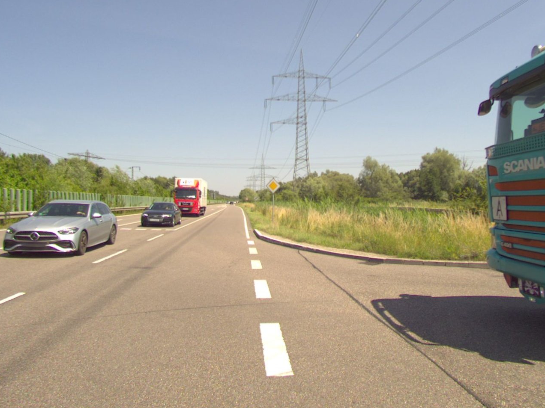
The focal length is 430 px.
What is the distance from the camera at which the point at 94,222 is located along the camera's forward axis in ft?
40.9

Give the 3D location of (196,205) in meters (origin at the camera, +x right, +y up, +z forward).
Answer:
(-6.93, -0.13, 39.45)

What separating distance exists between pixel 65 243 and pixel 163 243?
489 centimetres

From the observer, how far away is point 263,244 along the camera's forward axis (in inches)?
649

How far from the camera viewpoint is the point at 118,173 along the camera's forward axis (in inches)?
2368

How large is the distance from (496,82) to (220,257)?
27.6 ft

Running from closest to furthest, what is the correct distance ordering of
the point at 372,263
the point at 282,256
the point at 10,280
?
the point at 10,280 → the point at 372,263 → the point at 282,256

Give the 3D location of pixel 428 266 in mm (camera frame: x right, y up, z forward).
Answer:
(3710, -1445, 10127)

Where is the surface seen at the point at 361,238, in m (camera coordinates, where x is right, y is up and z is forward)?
(2.94, -1.10, 14.11)

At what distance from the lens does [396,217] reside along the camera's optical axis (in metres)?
16.6

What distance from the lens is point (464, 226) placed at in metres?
12.5

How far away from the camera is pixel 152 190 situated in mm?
73316

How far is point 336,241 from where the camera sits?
48.9 ft

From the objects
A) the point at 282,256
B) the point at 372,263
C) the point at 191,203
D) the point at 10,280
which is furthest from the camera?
the point at 191,203

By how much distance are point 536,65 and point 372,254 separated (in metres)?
8.25

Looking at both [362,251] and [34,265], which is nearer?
[34,265]

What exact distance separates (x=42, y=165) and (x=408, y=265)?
3072 cm

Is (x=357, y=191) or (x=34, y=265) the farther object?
(x=357, y=191)

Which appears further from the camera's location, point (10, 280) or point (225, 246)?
point (225, 246)

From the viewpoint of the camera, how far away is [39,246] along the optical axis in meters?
11.4

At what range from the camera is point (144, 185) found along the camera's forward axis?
72458 mm

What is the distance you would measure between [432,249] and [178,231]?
14400mm

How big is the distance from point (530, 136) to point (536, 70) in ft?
2.46
